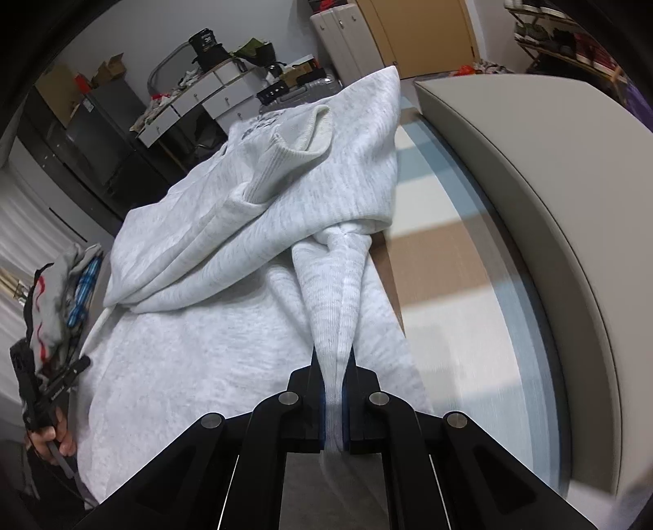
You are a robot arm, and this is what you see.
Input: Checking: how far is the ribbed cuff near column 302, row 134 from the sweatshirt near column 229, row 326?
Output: I get 14.9 centimeters.
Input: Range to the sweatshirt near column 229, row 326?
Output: Roughly 17.2 centimeters from the viewpoint.
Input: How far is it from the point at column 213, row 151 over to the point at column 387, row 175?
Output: About 179.4 centimeters apart.
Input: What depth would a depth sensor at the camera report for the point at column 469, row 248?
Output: Estimated at 15.5 centimeters.
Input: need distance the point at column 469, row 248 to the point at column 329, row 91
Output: I get 127.1 centimeters.
